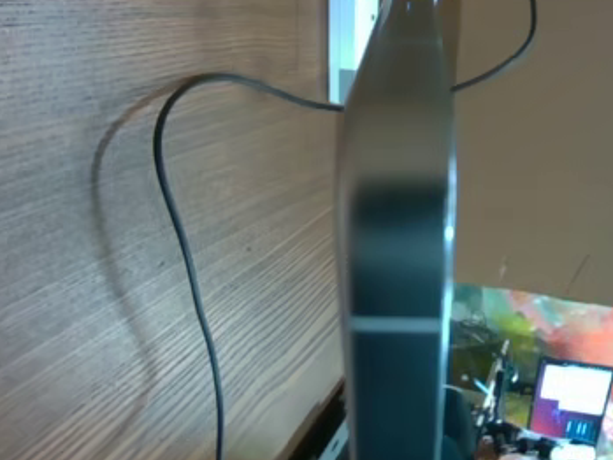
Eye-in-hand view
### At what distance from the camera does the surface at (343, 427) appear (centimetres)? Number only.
60.3

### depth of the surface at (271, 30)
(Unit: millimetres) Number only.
395

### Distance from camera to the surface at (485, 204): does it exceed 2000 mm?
No.

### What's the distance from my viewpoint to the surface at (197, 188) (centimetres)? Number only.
35.6

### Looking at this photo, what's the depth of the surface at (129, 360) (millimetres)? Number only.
329

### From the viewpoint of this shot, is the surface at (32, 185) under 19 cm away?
No.

